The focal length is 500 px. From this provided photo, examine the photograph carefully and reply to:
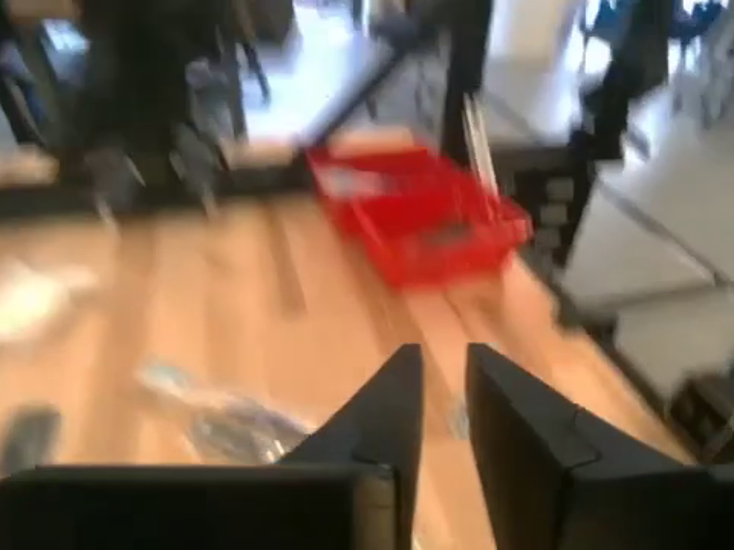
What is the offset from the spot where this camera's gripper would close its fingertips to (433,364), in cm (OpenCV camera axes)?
(3.7, 5.4, 29.9)

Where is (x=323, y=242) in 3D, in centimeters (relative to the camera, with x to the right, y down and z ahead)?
(-4.7, -3.6, 55.4)

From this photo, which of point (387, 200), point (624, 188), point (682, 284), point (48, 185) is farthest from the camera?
point (624, 188)

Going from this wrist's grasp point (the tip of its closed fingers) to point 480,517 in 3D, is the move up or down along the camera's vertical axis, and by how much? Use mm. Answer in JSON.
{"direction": "down", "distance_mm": 132}

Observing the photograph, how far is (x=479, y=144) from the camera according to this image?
60.6cm

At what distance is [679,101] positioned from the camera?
3699 millimetres

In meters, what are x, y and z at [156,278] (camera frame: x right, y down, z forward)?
(-0.202, 0.004, 0.493)

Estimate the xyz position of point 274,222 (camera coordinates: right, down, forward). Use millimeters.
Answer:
(-106, -61, 584)

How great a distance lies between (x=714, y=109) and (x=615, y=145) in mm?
3591

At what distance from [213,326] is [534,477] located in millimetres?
408

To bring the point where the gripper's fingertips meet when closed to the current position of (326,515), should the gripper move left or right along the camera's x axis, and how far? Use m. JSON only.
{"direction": "left", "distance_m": 0.021}

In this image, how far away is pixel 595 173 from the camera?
71.8cm

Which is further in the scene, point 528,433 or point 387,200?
point 387,200

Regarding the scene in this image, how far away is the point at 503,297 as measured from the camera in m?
0.481

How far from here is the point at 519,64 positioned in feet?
14.013

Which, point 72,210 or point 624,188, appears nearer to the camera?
point 72,210

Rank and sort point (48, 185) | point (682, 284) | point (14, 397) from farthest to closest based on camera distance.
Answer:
point (682, 284) → point (48, 185) → point (14, 397)

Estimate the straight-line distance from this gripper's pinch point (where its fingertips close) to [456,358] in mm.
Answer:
314

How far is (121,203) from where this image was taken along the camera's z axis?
0.577 m

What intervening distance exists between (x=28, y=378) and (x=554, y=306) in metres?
0.447

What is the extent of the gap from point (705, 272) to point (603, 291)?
52.5 cm

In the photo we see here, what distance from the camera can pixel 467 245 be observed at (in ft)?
1.524

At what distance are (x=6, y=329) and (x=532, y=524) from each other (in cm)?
46.3

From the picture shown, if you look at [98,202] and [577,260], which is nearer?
[98,202]

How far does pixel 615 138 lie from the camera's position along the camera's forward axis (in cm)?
69.5

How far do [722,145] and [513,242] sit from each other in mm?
3562

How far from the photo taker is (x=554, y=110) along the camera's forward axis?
3.372 meters
